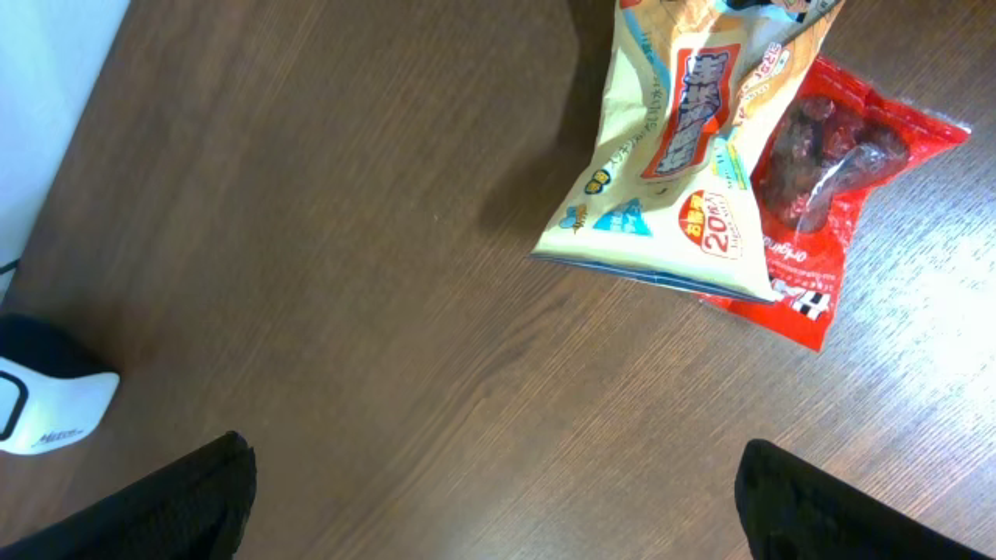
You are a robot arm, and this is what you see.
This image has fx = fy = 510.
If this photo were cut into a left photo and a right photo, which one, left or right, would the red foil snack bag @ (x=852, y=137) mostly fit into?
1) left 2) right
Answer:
2)
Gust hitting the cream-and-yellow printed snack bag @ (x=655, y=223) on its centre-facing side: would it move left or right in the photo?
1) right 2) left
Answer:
1)
